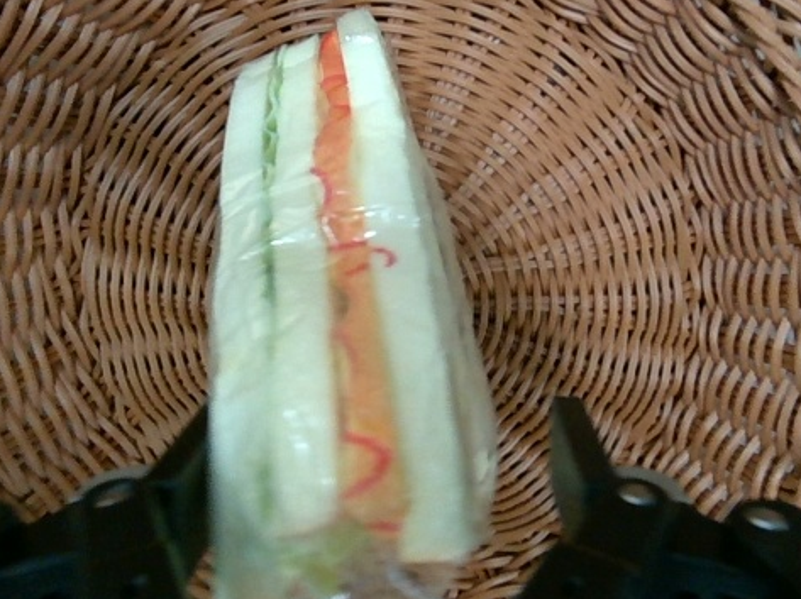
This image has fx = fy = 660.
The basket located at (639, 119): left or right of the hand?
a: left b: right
b
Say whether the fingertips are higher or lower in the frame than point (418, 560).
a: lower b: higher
b
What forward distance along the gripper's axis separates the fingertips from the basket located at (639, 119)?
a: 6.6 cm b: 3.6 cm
a
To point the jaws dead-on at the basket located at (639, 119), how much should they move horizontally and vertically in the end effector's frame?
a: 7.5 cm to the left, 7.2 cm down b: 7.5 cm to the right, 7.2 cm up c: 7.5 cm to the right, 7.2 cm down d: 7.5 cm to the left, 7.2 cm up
b
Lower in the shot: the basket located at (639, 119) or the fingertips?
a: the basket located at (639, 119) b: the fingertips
b
